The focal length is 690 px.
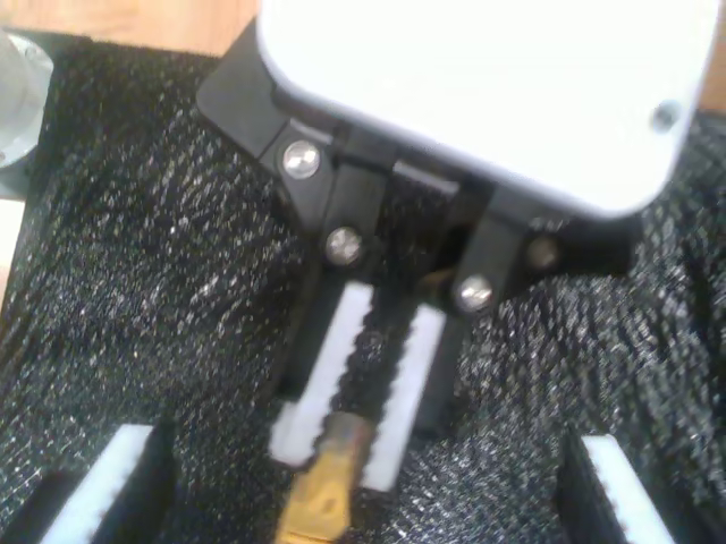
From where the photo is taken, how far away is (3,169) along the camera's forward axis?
0.472 metres

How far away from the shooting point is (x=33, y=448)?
0.428m

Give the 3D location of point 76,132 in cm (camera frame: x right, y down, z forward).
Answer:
(-20.1, -9.4, 47.5)

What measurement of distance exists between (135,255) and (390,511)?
9.12 inches

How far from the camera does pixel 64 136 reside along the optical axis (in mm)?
474

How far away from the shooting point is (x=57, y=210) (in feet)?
1.518

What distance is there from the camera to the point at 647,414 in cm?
44.5

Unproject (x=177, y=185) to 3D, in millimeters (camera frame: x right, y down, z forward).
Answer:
(-130, -57, 466)

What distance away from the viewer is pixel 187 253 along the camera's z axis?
45.7cm

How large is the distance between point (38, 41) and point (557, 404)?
440mm

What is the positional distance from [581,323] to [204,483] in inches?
10.21

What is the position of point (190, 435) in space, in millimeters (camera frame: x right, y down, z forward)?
(-113, 103, 431)

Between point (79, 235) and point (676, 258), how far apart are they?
0.396 meters

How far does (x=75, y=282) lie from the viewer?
1.484ft

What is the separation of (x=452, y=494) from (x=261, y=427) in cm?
12.6

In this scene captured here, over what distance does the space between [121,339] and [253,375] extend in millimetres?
88

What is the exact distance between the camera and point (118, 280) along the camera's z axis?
1.486ft

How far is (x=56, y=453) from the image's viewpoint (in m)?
0.427
